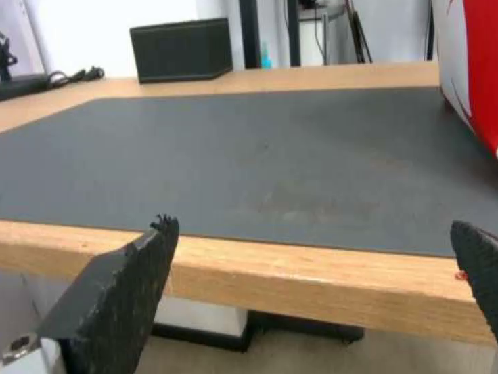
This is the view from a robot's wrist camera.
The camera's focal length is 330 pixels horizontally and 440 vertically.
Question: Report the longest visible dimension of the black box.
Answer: Approx. 22.5 cm.

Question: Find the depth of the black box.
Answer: Approx. 74.2 cm.

